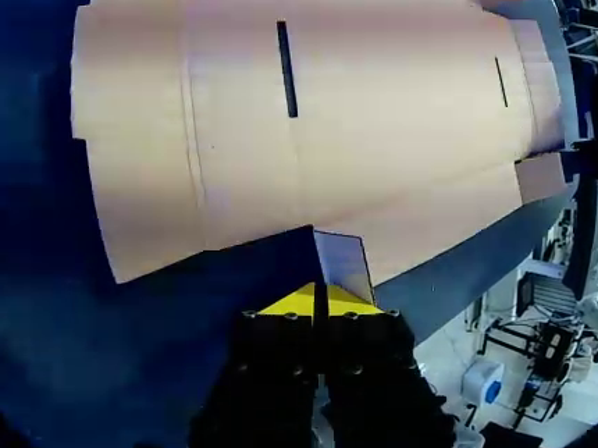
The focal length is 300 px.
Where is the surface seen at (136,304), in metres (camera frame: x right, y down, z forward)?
(-0.064, 0.034, 0.101)

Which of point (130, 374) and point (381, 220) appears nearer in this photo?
point (130, 374)

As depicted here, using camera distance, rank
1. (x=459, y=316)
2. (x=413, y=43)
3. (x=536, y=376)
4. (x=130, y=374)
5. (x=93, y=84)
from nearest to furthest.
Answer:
1. (x=93, y=84)
2. (x=130, y=374)
3. (x=413, y=43)
4. (x=459, y=316)
5. (x=536, y=376)

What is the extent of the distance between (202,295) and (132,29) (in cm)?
10.6

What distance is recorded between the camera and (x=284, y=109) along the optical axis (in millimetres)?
112

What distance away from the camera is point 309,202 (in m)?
0.124

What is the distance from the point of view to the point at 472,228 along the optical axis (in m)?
0.188

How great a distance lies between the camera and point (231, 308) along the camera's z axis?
4.70 inches

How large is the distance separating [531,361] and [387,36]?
5.174m

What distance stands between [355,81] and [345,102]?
1.3cm

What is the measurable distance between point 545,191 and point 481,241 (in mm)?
79

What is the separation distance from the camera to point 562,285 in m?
1.178

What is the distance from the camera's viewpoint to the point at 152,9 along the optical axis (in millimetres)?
79

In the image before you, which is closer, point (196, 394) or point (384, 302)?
point (196, 394)

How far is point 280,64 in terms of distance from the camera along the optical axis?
0.353 ft

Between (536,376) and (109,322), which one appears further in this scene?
(536,376)

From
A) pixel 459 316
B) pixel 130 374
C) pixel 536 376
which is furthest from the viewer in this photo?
pixel 536 376

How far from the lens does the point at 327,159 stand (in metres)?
0.125

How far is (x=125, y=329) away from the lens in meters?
0.100

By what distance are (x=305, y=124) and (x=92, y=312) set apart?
0.119 meters

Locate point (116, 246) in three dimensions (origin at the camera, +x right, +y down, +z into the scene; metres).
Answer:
(-0.068, 0.011, 0.094)

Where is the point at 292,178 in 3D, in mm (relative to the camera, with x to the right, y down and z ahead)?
(-3, -18, 119)

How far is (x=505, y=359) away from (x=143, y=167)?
3686 mm
